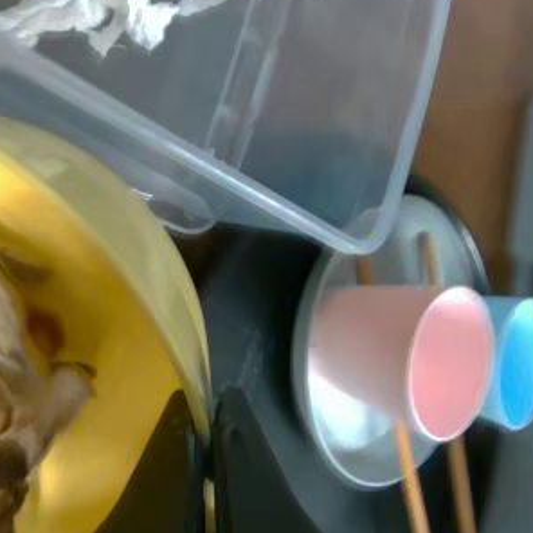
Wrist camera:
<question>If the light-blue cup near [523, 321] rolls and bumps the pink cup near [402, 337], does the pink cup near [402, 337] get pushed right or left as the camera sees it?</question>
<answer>left</answer>
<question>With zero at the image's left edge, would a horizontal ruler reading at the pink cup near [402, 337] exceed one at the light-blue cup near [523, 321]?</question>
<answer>no</answer>
